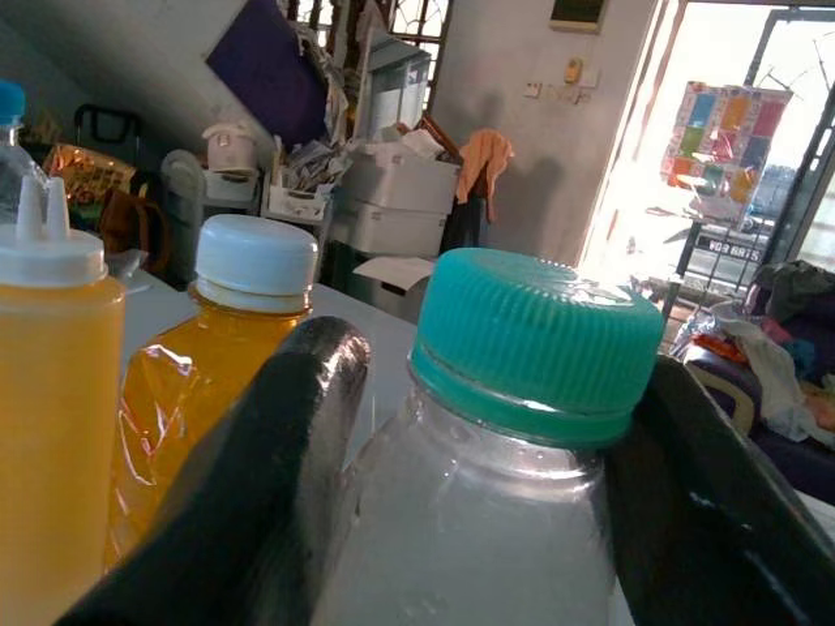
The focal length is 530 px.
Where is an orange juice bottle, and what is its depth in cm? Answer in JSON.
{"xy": [256, 261], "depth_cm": 13.9}
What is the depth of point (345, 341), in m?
0.090
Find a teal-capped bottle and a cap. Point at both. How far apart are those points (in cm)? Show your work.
Teal-capped bottle: at (505, 496), depth: about 7.2 cm
Cap: at (535, 351), depth: about 6.2 cm
Gap across the image: about 2.1 cm
Depth gap = 7.2 - 6.2 = 1.0 cm
Total distance = sqrt(gap across the image^2 + depth gap^2) = sqrt(2.1^2 + 1.0^2) = 2.3 cm
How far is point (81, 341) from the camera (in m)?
0.181
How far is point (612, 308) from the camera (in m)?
0.064
